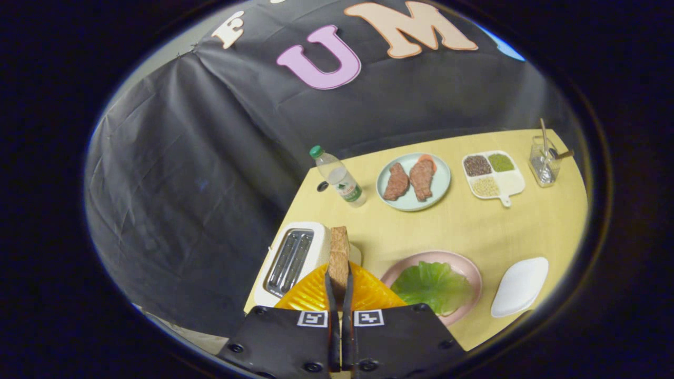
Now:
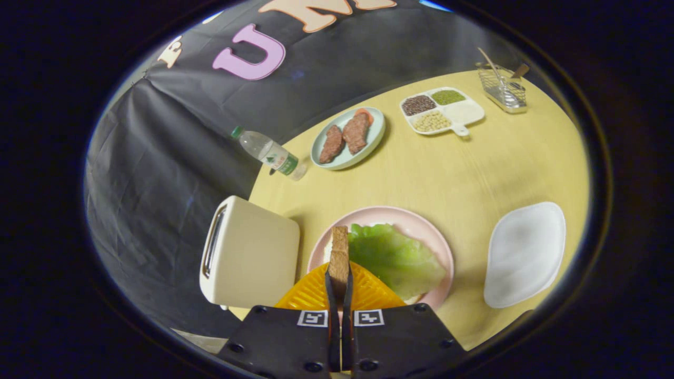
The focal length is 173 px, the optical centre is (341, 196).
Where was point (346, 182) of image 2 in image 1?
[408, 224]
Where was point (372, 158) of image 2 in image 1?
[433, 208]
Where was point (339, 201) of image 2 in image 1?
[402, 239]
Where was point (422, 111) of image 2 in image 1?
[480, 174]
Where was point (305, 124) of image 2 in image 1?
[356, 147]
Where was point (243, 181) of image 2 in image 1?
[281, 186]
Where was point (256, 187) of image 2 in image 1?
[298, 198]
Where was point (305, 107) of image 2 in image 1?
[365, 132]
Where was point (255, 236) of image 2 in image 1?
hidden
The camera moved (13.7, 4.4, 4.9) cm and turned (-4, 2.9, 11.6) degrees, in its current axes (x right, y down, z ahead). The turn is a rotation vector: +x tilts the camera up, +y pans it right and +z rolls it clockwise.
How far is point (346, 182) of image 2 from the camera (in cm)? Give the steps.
Match in image 1: (408, 224)
Lens distortion: too large to triangulate
Depth ≈ 32.8 cm
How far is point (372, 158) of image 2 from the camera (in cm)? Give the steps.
Match in image 1: (433, 208)
Lens distortion: too large to triangulate
Depth ≈ 31.6 cm
